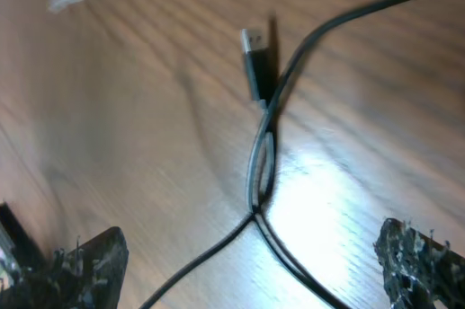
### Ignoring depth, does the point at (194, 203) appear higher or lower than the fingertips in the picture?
Higher.

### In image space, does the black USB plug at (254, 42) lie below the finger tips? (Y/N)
N.

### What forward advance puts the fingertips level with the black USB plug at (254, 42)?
Around 4.5 inches.

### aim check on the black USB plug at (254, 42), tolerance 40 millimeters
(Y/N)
N.

